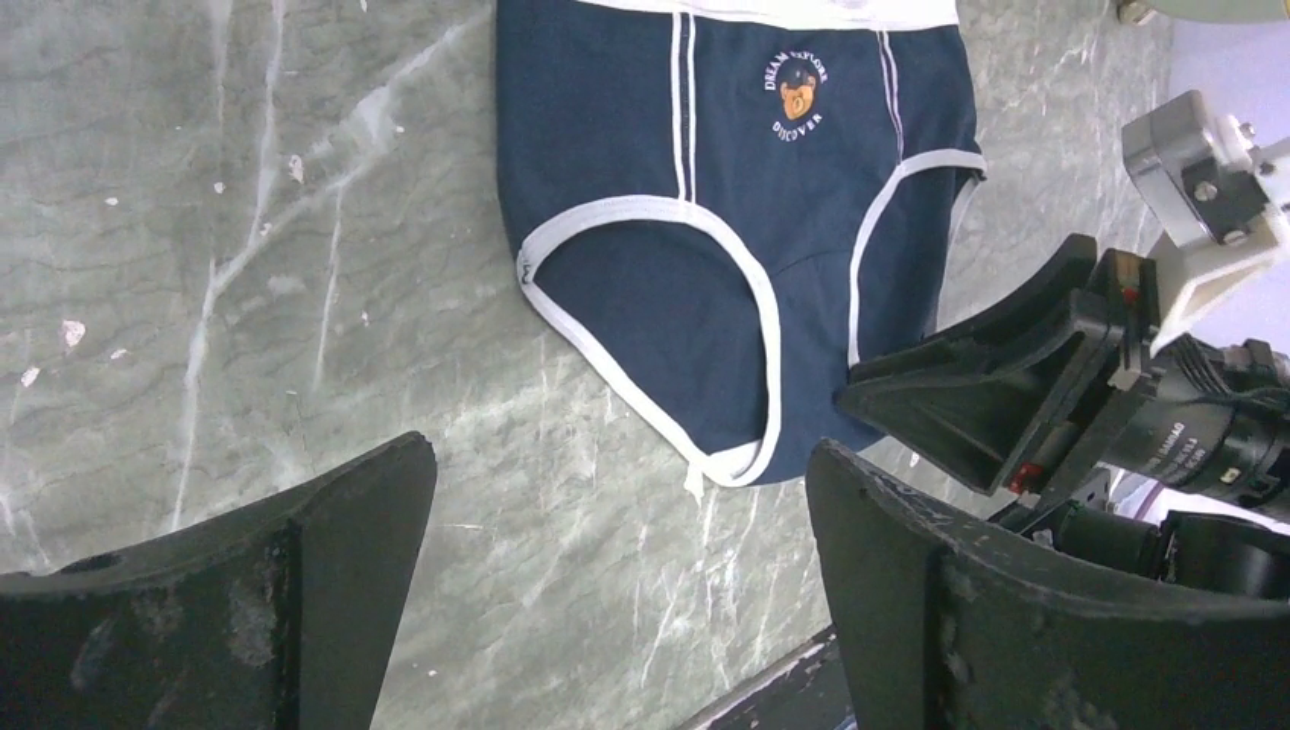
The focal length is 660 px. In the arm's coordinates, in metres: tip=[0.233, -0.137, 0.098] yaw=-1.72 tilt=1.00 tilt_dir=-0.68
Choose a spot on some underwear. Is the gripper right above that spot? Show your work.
Underwear: at (741, 163)
Where the gripper would land: (462, 403)
Gap right in the picture ≈ 0.122 m
Gap up in the picture ≈ 0.095 m
Picture right, in the arm's axes = (cos(yaw), sin(yaw)) = (cos(-1.72), sin(-1.72)) = (-0.149, -0.989)
Picture up, in the arm's axes = (-sin(yaw), cos(yaw)) = (0.989, -0.149)
Move = gap right × picture right + gap up × picture up = 0.122 × (-0.149, -0.989) + 0.095 × (0.989, -0.149) = (0.076, -0.135) m
Target = tip + move = (0.233, -0.137) + (0.076, -0.135) = (0.309, -0.272) m
Length of the move = √(0.076² + (-0.135)²) = 0.155 m
Lined up (within 0.02 m)? 0.155 ≥ 0.02, so no
